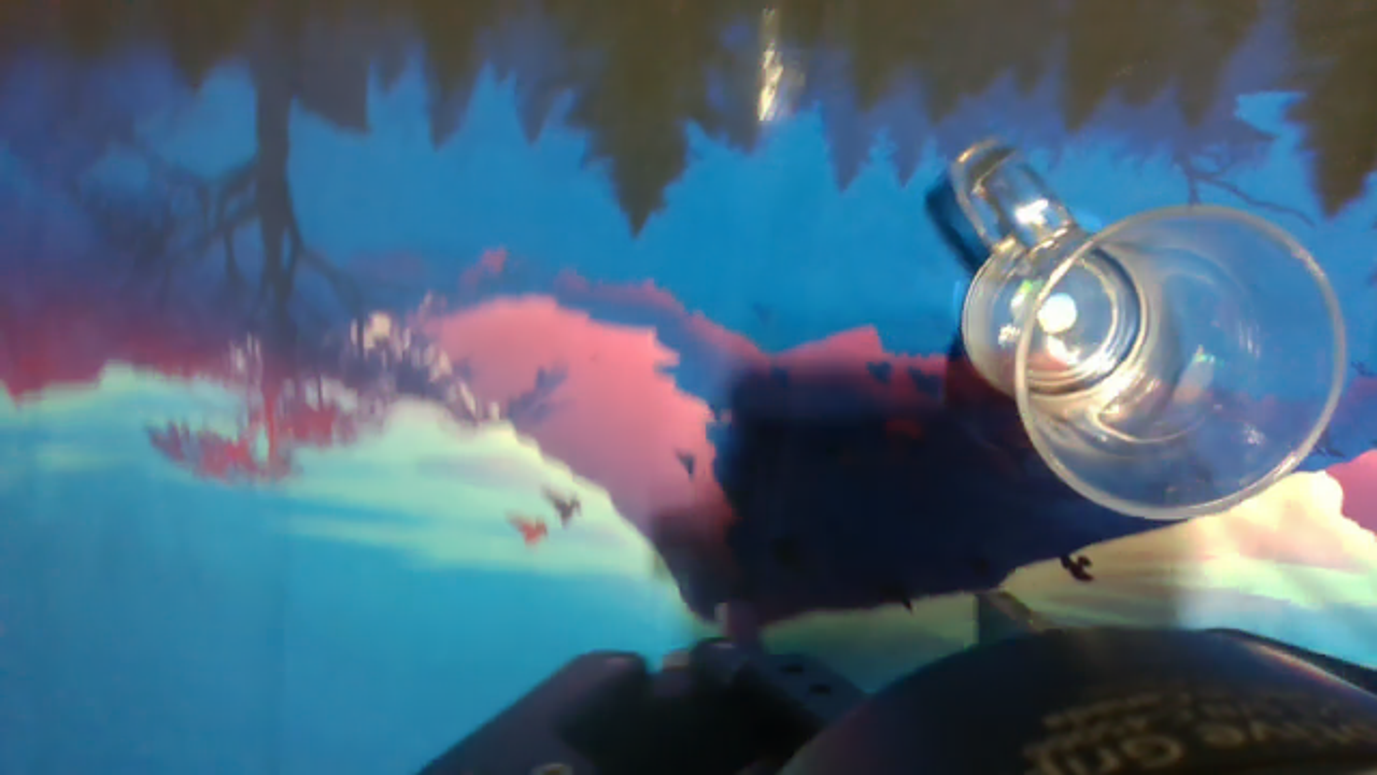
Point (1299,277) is 12.3 cm above the table.
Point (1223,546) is 0.0 cm above the table.
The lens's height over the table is 41.2 cm.
